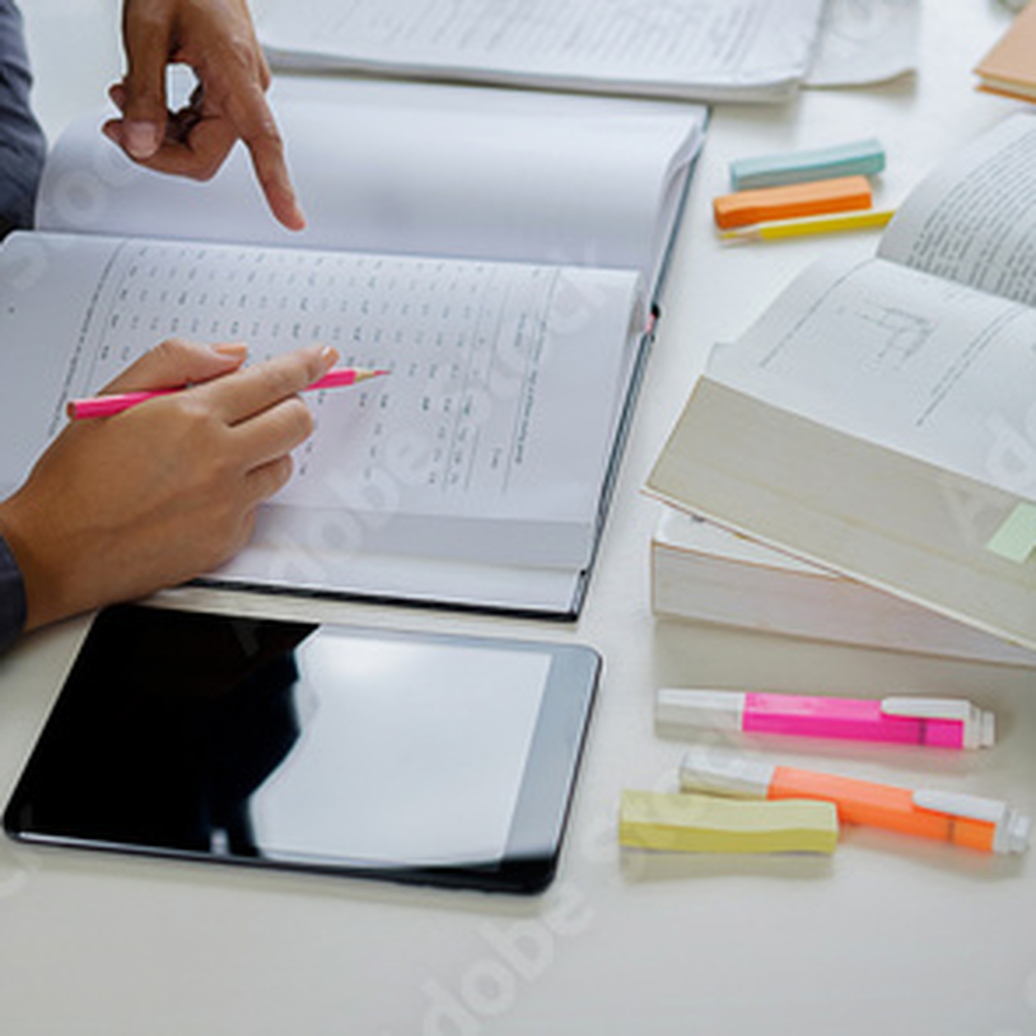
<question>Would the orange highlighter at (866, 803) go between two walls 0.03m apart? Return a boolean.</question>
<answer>True</answer>
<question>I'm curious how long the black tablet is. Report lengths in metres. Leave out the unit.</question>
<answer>0.192</answer>
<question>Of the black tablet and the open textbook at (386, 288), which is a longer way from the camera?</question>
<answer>open textbook</answer>
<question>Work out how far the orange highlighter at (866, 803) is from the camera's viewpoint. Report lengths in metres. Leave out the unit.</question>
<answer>0.883</answer>
